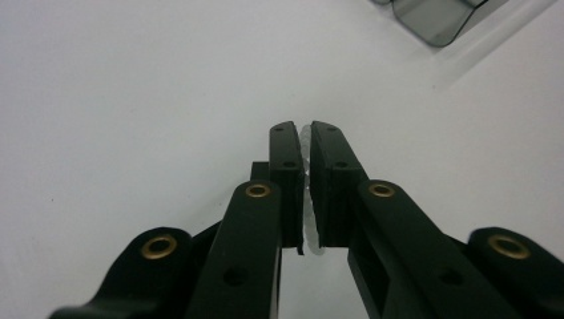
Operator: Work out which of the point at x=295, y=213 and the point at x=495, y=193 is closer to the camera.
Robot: the point at x=295, y=213
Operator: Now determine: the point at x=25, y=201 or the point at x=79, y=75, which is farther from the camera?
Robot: the point at x=79, y=75
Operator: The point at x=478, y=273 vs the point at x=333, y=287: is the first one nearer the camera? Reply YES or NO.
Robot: YES
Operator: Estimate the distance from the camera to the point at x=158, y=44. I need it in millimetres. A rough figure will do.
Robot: 246 mm
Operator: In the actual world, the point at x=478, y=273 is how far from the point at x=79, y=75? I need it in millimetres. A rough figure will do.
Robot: 291 mm
